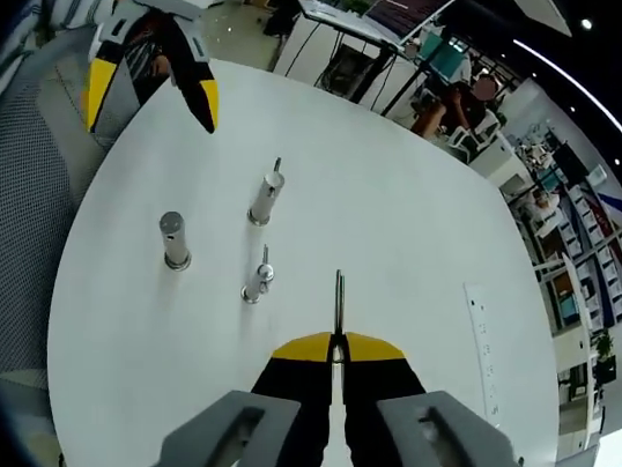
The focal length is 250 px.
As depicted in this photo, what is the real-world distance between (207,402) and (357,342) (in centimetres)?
15.1

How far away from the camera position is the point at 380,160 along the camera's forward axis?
44.4cm

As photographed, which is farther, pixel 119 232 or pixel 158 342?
pixel 119 232

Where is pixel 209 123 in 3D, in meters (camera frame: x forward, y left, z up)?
(0.181, 0.087, 0.093)

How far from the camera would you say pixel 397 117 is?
83.59 inches

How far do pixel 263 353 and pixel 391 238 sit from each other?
9.34 inches

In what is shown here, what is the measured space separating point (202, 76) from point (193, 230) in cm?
14.8

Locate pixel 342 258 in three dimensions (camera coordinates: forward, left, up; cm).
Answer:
(28.9, -3.8, -3.0)

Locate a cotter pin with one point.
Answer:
[338,302]

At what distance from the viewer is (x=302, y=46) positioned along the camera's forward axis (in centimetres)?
150.9

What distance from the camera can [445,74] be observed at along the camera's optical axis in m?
1.274

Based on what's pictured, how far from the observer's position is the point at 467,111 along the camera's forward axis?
5.866 feet

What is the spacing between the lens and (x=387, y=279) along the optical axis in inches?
11.87

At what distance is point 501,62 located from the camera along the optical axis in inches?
123.45

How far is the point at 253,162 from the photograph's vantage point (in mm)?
305

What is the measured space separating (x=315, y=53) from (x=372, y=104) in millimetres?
690

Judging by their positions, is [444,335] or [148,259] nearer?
[148,259]

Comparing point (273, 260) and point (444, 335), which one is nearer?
point (273, 260)
